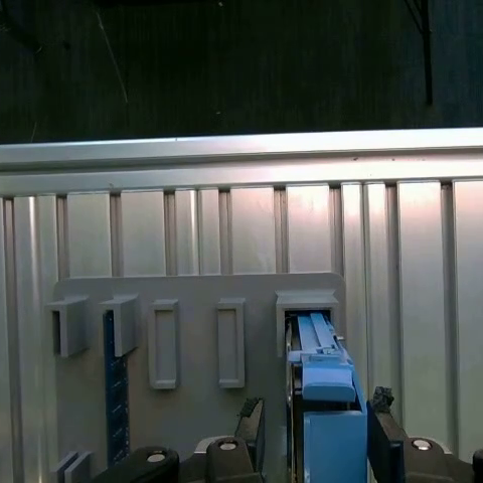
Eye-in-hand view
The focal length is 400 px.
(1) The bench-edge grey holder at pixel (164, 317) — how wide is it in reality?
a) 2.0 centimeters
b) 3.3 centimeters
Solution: a
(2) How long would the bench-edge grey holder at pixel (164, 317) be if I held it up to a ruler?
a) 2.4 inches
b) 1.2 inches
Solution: a
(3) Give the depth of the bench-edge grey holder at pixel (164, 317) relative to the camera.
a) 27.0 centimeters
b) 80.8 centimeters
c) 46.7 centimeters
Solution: a
